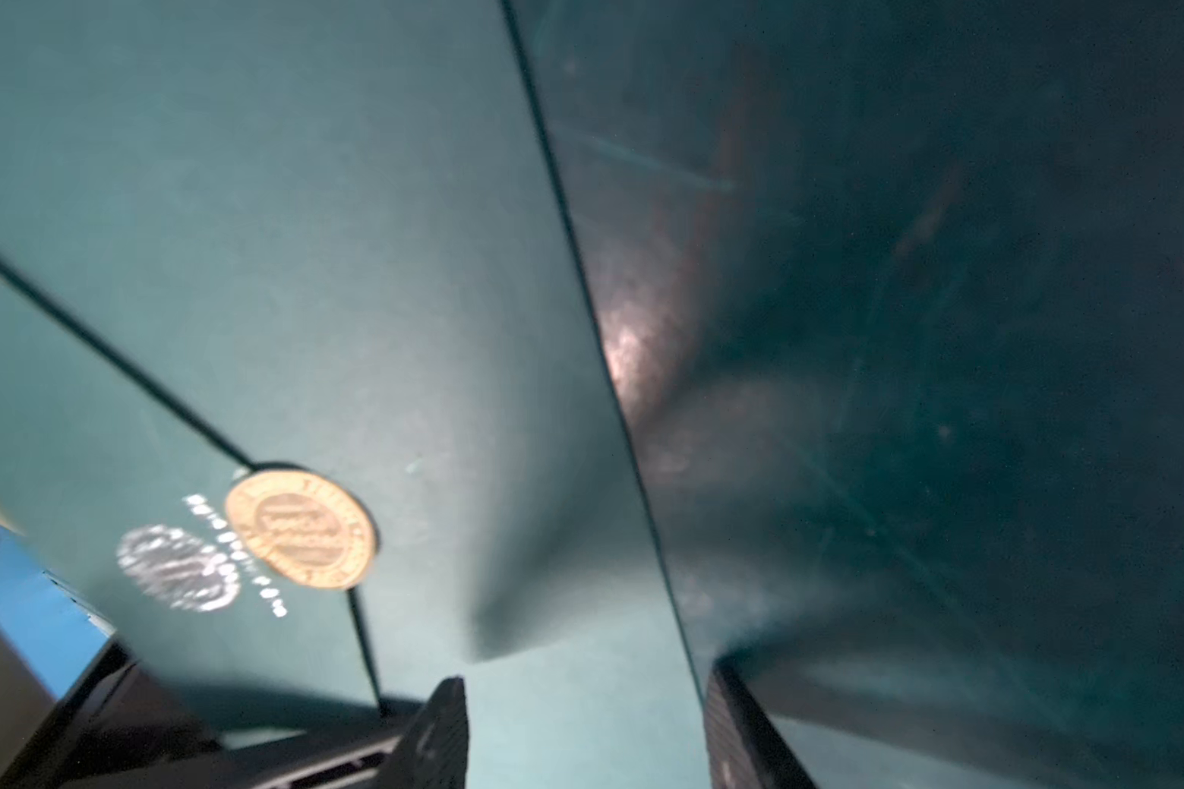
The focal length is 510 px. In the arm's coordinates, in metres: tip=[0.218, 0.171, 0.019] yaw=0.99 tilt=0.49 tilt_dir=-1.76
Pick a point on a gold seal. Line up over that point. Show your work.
Gold seal: at (303, 525)
Where the gripper would land: (600, 665)
Offset right in the image ≈ -0.061 m
Offset up in the image ≈ 0.021 m
Image right, in the arm's axes = (cos(yaw), sin(yaw)) = (cos(0.99), sin(0.99)) = (0.549, 0.836)
Image up, in the arm's axes = (-sin(yaw), cos(yaw)) = (-0.836, 0.549)
Move = offset right × image right + offset up × image up = -0.061 × (0.549, 0.836) + 0.021 × (-0.836, 0.549) = (-0.051, -0.039) m
New position = tip + move = (0.218, 0.171) + (-0.051, -0.039) = (0.167, 0.132) m
Length of the move = √((-0.051)² + (-0.039)²) = 0.064 m
Lined up already (within 0.02 m)? 0.064 ≥ 0.02, so no
